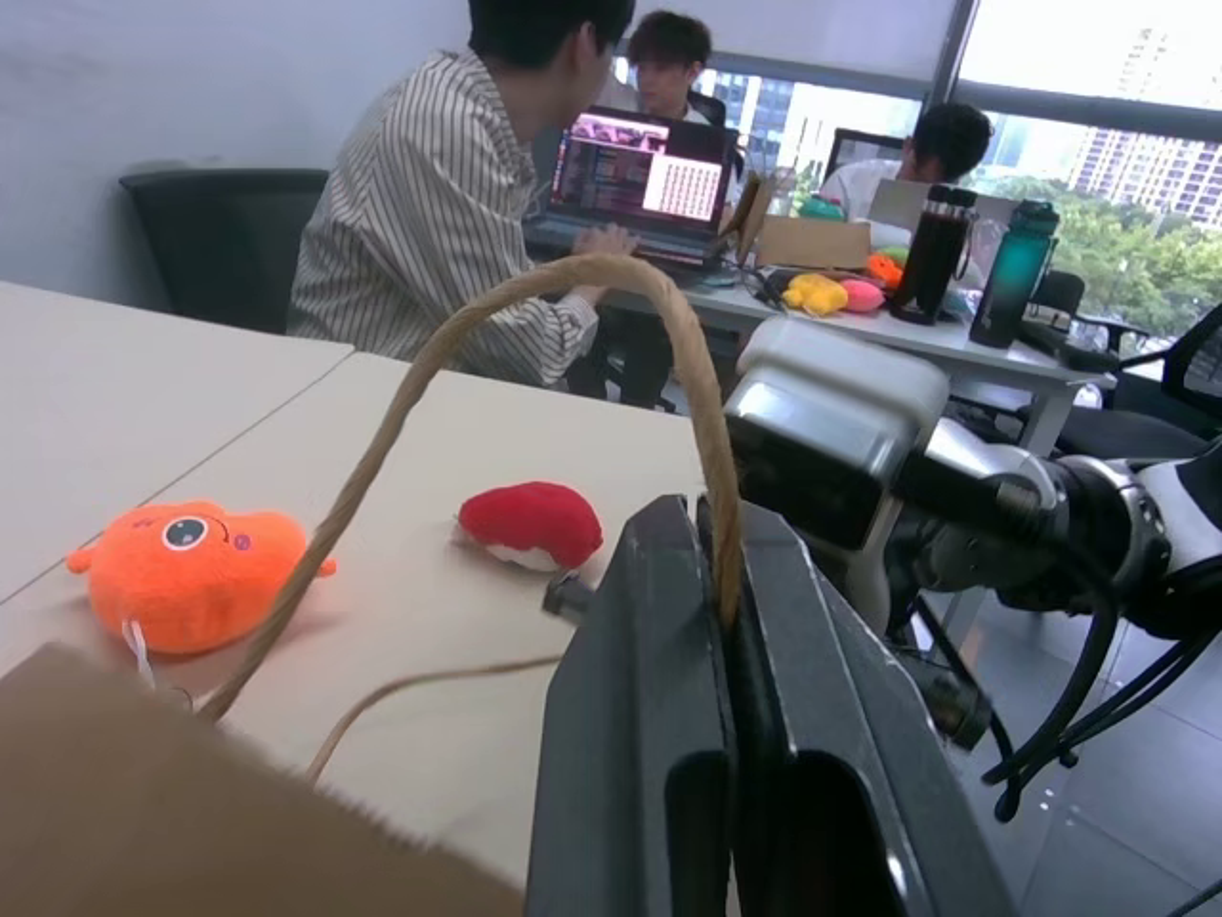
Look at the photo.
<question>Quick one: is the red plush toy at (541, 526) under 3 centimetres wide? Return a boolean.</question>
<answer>false</answer>
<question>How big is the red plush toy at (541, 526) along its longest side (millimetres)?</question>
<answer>73 millimetres</answer>
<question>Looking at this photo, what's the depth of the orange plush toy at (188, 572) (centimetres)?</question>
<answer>32.2 centimetres</answer>
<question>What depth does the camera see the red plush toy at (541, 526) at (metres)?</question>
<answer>0.418 metres</answer>
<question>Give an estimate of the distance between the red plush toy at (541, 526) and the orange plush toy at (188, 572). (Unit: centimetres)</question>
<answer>17.2 centimetres</answer>
